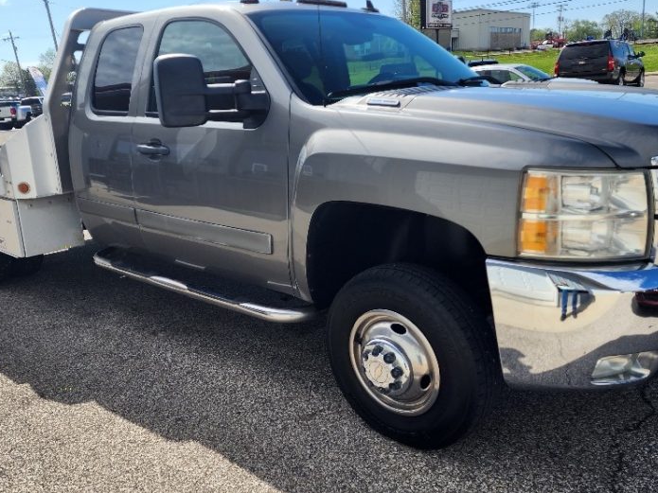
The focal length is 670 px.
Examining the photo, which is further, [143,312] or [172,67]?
[143,312]

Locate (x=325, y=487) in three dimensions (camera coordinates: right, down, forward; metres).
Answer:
(-0.02, 0.99, 2.73)

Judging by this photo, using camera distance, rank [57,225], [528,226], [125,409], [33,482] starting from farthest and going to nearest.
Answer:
[57,225]
[125,409]
[33,482]
[528,226]

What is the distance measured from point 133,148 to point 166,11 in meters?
0.82

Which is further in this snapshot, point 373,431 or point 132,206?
point 132,206

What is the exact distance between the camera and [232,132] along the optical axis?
340 centimetres

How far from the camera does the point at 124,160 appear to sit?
4.11 m

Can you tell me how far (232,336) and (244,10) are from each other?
2027 millimetres

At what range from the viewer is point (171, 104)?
120 inches

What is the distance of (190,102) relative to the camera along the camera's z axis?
10.0 feet

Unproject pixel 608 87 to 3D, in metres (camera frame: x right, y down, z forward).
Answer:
(1.35, -0.77, 3.24)

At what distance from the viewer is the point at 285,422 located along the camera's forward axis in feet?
10.7

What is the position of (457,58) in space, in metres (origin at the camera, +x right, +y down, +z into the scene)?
(0.82, -1.20, 4.25)

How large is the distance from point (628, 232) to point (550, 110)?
0.57 metres

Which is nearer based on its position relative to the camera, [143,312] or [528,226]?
[528,226]

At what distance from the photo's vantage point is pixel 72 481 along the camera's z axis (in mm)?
2858

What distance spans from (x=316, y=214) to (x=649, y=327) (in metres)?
1.46

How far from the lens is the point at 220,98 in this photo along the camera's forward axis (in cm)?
344

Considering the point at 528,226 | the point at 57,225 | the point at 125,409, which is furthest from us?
the point at 57,225

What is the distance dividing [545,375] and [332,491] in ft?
3.19

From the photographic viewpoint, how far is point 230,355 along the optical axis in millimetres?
4082

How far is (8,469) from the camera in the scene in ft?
9.72

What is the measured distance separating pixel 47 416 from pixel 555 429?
2.52 meters
